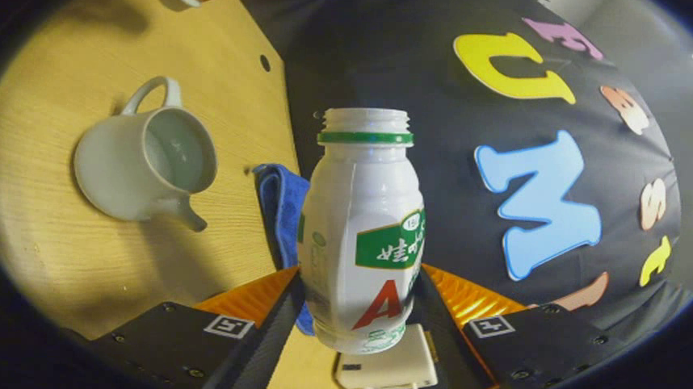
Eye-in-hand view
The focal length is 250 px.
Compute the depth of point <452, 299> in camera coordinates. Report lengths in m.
Depth: 0.095 m.

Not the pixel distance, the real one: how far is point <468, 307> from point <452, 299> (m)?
The distance is about 0.011 m.

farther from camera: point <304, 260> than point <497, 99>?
no

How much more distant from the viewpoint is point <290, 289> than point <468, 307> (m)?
Point <290, 289> sits 0.032 m further back.

